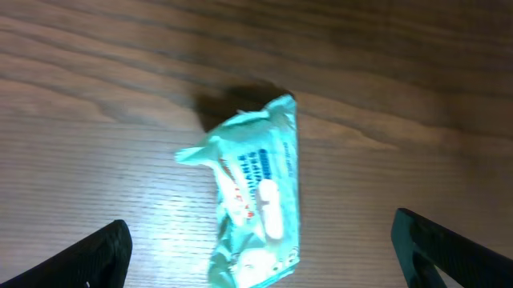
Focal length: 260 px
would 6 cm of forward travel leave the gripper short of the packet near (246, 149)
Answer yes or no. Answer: no
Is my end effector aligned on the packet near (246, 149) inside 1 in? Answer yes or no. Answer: yes
